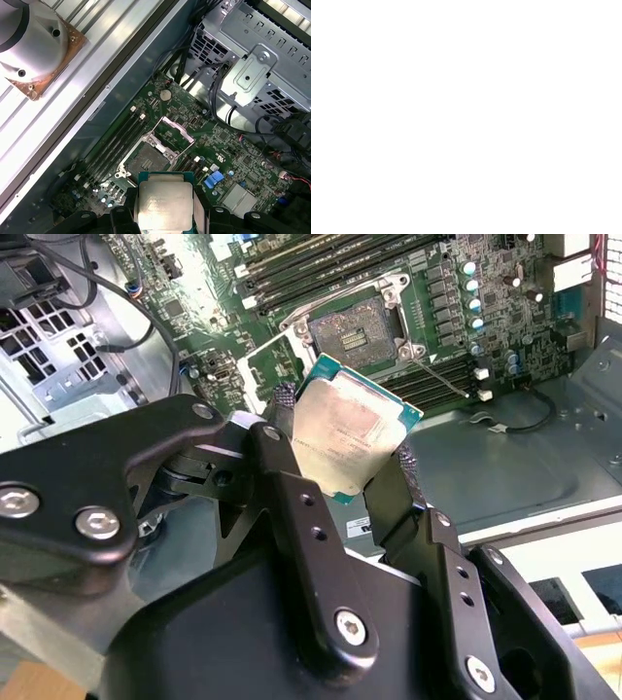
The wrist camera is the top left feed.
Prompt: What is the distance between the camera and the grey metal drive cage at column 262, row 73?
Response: It's about 10.2 inches away.

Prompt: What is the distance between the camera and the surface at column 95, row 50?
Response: It's about 14.6 inches away.

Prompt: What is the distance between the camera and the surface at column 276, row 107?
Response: It's about 12.1 inches away.

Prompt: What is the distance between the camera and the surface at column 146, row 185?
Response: It's about 6.0 inches away.

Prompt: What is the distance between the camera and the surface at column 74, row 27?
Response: It's about 14.8 inches away.

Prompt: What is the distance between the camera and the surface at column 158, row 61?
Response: It's about 12.6 inches away.

